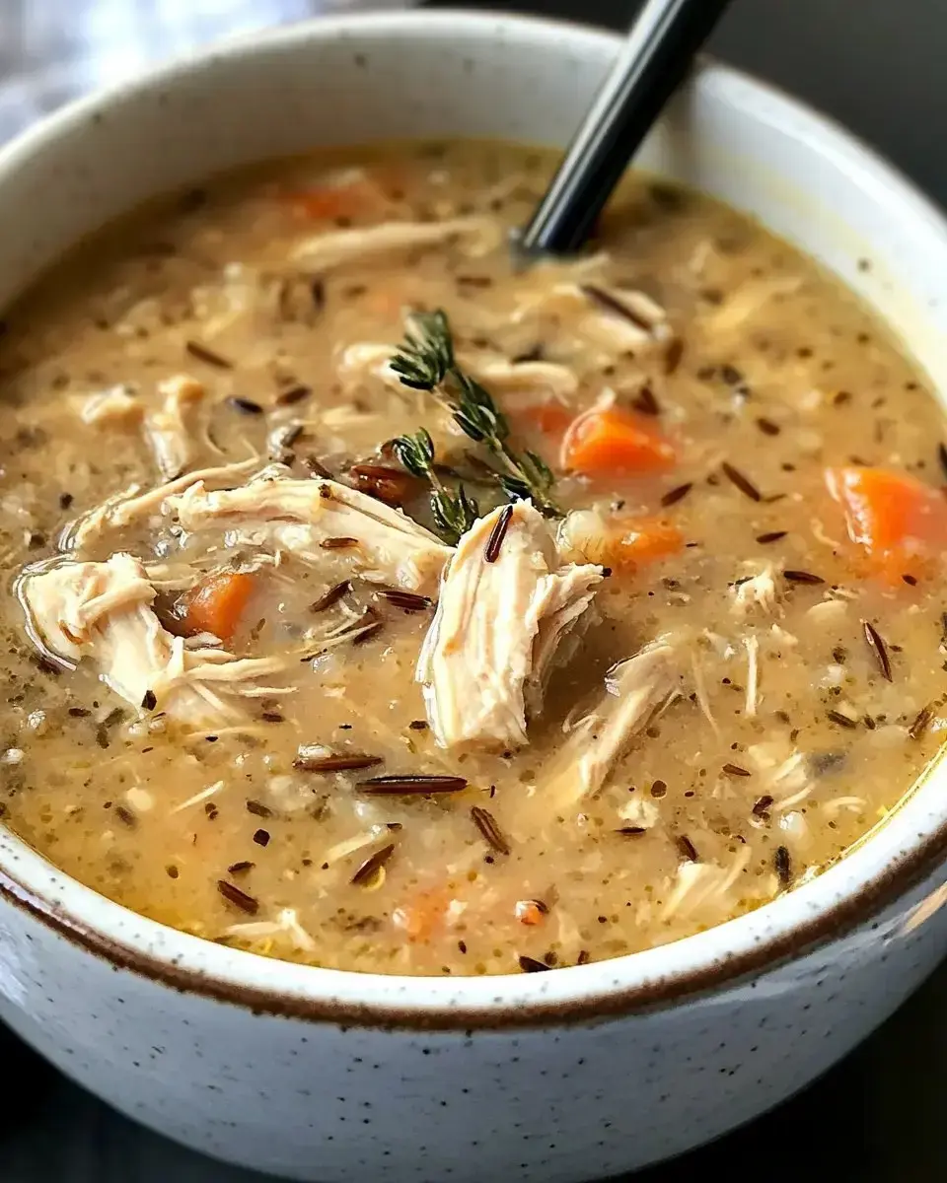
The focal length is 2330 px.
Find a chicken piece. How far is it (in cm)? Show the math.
Position in the image: (320, 522)
Opposite edges: (173, 497), (448, 558)
Size in the image = sqrt((448 - 173)^2 + (558 - 497)^2) = 282 px
Physical size: about 3.6 cm
Depth = focal length * physical size / size in the image = 2330 * 3.6 / 282 = 29.7 cm
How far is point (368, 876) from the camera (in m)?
0.27
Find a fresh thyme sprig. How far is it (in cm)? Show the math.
Position in the image: (469, 406)
Opposite edges: (412, 318), (554, 513)
Size in the image = sqrt((554 - 412)^2 + (513 - 318)^2) = 241 px
Physical size: about 3.2 cm
Depth = focal length * physical size / size in the image = 2330 * 3.2 / 241 = 30.9 cm
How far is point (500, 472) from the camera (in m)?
0.31
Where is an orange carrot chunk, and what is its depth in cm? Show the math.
Position in the image: (615, 445)
Opposite edges: (562, 440), (674, 451)
Size in the image = sqrt((674 - 562)^2 + (451 - 440)^2) = 113 px
Physical size: about 1.5 cm
Depth = focal length * physical size / size in the image = 2330 * 1.5 / 113 = 30.9 cm
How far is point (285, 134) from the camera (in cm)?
35.9
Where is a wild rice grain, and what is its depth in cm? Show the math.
Position in the image: (410, 785)
Opposite edges: (356, 786), (467, 782)
Size in the image = sqrt((467 - 356)^2 + (786 - 782)^2) = 111 px
Physical size: about 1.3 cm
Depth = focal length * physical size / size in the image = 2330 * 1.3 / 111 = 27.3 cm
